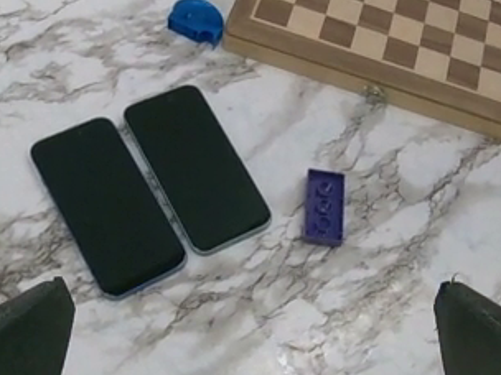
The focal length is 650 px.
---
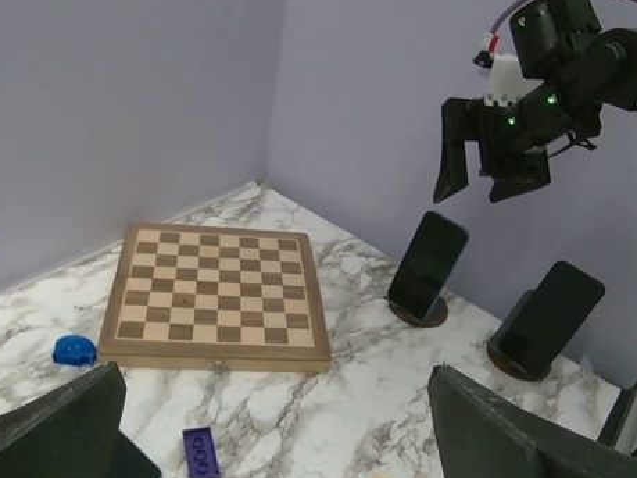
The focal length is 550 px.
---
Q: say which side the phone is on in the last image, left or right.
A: right
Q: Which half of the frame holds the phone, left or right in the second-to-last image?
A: left
